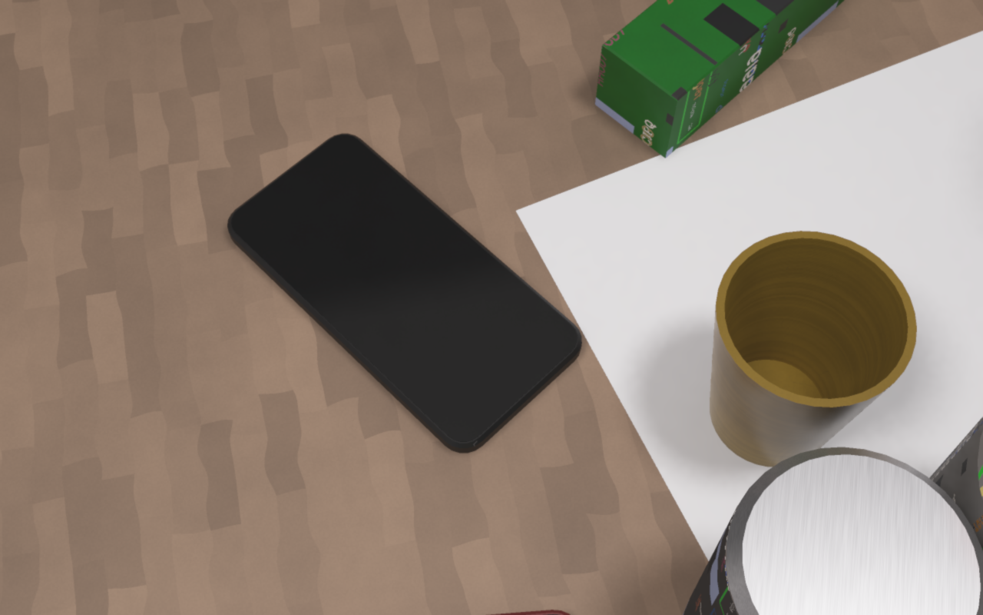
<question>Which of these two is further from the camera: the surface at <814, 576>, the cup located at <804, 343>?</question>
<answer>cup located at <804, 343></answer>
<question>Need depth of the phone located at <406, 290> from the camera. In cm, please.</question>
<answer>50.4</answer>
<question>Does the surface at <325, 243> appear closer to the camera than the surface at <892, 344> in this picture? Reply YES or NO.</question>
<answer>NO</answer>
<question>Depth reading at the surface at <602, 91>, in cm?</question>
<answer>54.6</answer>
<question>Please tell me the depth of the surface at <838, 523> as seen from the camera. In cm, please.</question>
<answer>35.1</answer>
